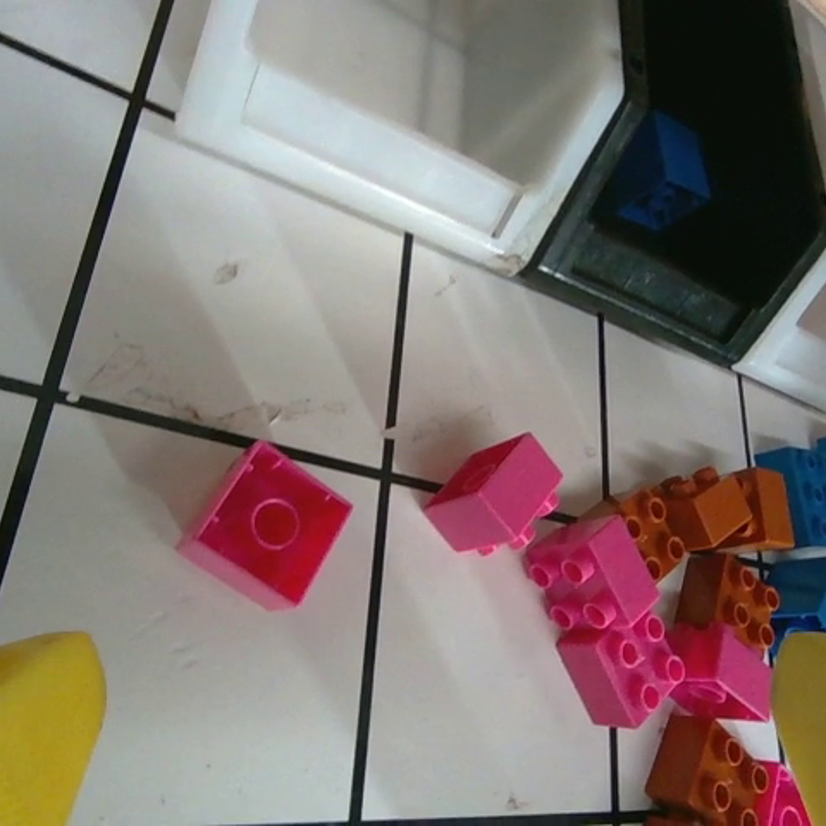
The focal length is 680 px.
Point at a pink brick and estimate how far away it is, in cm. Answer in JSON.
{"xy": [487, 506], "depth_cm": 20.1}
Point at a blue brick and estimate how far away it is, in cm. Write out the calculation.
Pixel: (809, 472)
Edges: (789, 448), (818, 545)
Apparent size = √((818 − 789)² + (545 − 448)²) = 101 px
Real size ≈ 4.6 cm
Distance = focal length × real size ÷ apparent size = 680 × 4.6 ÷ 101 = 31.0 cm
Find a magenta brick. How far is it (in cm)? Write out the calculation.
Pixel: (625, 670)
Edges: (578, 691), (668, 647)
Apparent size = √((668 − 578)² + (691 − 647)²) = 100 px
Real size ≈ 3.6 cm
Distance = focal length × real size ÷ apparent size = 680 × 3.6 ÷ 100 = 24.5 cm
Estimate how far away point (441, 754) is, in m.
0.203
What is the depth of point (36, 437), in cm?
16.9
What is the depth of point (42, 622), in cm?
15.9
